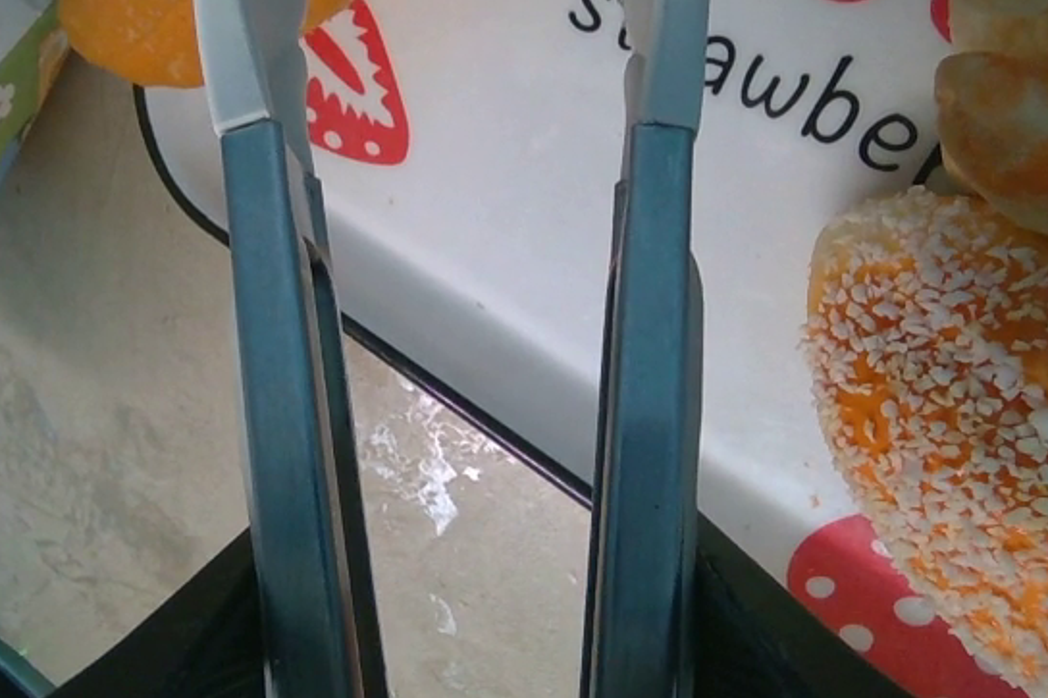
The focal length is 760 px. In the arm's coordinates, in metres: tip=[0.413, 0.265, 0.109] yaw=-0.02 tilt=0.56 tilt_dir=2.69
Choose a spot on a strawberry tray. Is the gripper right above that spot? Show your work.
Strawberry tray: pixel (507, 213)
Where the gripper would land: (479, 542)
Gap right in the image ≈ -0.047 m, after correcting for the viewing angle (in raw pixels, the point is right of the landing spot)
Gap up in the image ≈ 0.024 m
Image right, in the arm's axes = (cos(yaw), sin(yaw)) = (cos(-0.02), sin(-0.02)) = (1.000, -0.020)
Image up, in the arm's axes = (-sin(yaw), cos(yaw)) = (0.020, 1.000)
Move = gap right × image right + gap up × image up = -0.047 × (1.000, -0.020) + 0.024 × (0.020, 1.000) = (-0.047, 0.025) m
Target = tip + move = (0.413, 0.265) + (-0.047, 0.025) = (0.366, 0.290) m
Distance to move = √((-0.047)² + 0.025²) = 0.053 m
Lined up (within 0.02 m)? 0.053 ≥ 0.02, so no
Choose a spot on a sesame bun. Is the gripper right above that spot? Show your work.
Sesame bun: pixel (950, 405)
Where the gripper would land: (479, 542)
Gap right in the image ≈ 0.051 m
Gap up in the image ≈ 0.010 m
Image right, in the arm's axes = (cos(yaw), sin(yaw)) = (cos(-0.02), sin(-0.02)) = (1.000, -0.020)
Image up, in the arm's axes = (-sin(yaw), cos(yaw)) = (0.020, 1.000)
Move = gap right × image right + gap up × image up = 0.051 × (1.000, -0.020) + 0.010 × (0.020, 1.000) = (0.051, 0.009) m
Target = tip + move = (0.413, 0.265) + (0.051, 0.009) = (0.464, 0.274) m
Distance to move = √(0.051² + 0.009²) = 0.052 m
Lined up (within 0.02 m)? 0.052 ≥ 0.02, so no
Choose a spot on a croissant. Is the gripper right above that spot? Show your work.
Croissant: pixel (1018, 39)
Where the gripper would land: (479, 542)
Gap right in the image ≈ 0.052 m
Gap up in the image ≈ 0.061 m
Image right, in the arm's axes = (cos(yaw), sin(yaw)) = (cos(-0.02), sin(-0.02)) = (1.000, -0.020)
Image up, in the arm's axes = (-sin(yaw), cos(yaw)) = (0.020, 1.000)
Move = gap right × image right + gap up × image up = 0.052 × (1.000, -0.020) + 0.061 × (0.020, 1.000) = (0.053, 0.060) m
Target = tip + move = (0.413, 0.265) + (0.053, 0.060) = (0.466, 0.325) m
Distance to move = √(0.053² + 0.060²) = 0.080 m
Lined up (within 0.02 m)? 0.080 ≥ 0.02, so no
